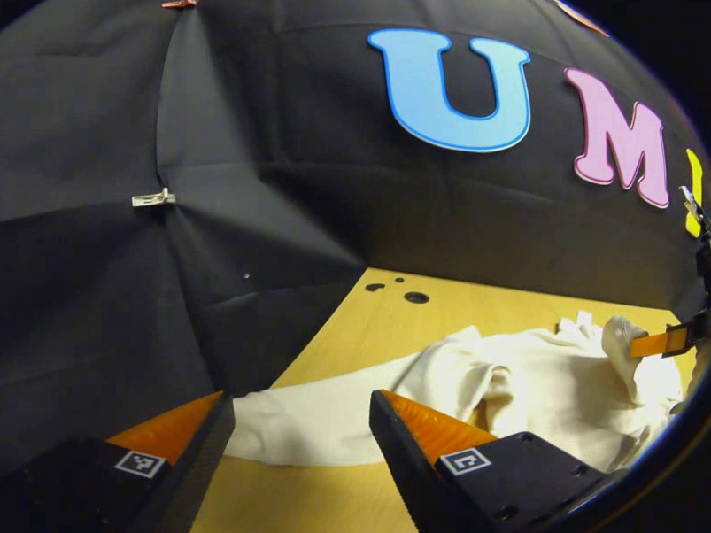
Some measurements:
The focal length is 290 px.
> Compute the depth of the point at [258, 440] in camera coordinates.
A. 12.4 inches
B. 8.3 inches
B
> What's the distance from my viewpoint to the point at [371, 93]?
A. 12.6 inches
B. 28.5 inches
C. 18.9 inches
C
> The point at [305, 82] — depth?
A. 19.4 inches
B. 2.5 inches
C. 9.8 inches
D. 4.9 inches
A
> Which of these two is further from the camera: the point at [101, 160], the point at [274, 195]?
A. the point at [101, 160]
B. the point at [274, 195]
B
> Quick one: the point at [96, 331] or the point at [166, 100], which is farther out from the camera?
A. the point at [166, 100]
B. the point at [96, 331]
A
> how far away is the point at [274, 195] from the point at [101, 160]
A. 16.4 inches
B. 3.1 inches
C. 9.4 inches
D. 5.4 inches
A
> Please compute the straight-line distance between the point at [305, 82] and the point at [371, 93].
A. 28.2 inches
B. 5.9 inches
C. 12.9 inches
B
